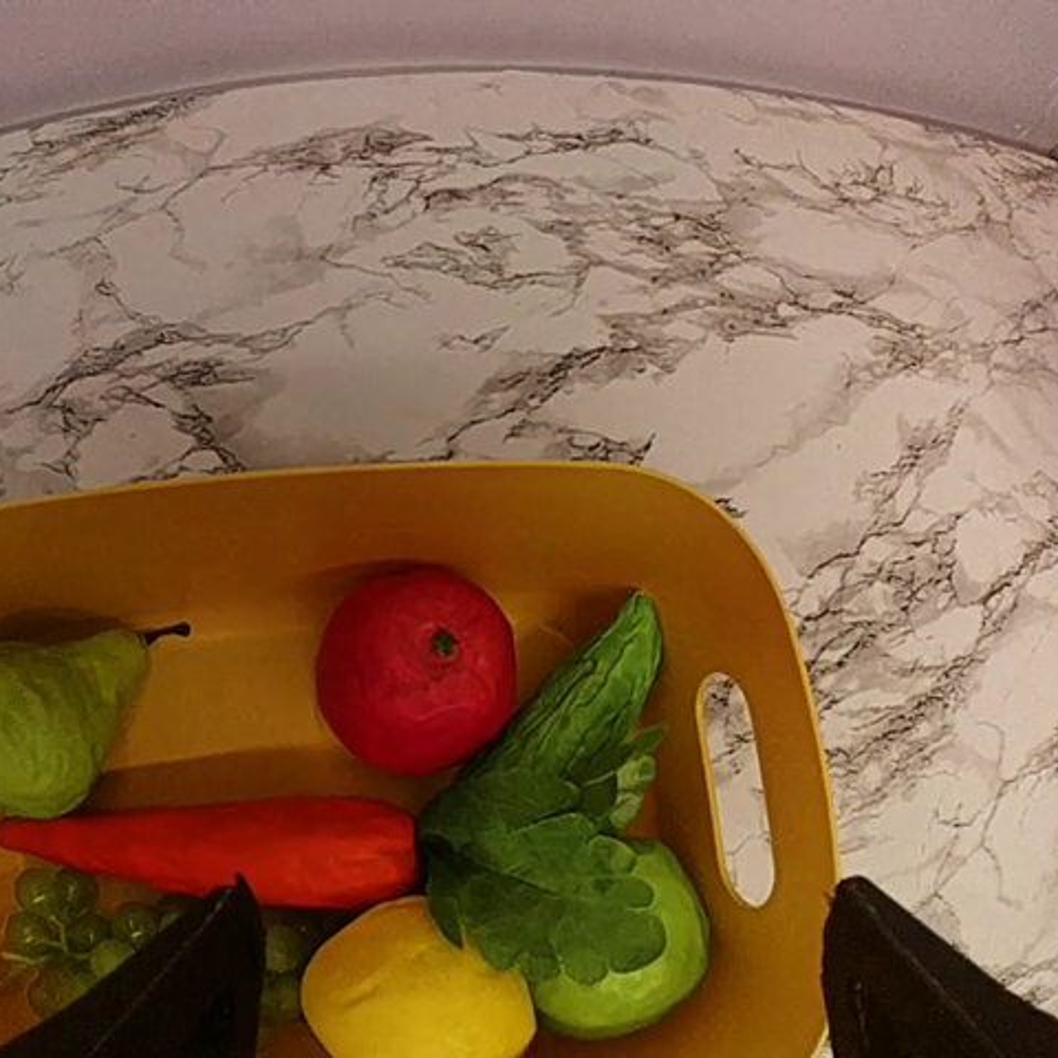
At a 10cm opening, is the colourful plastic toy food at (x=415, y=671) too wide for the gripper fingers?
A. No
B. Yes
A. No
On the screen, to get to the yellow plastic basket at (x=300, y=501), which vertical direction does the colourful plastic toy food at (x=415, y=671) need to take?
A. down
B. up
B. up
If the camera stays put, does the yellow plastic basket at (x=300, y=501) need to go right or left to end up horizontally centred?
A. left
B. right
B. right
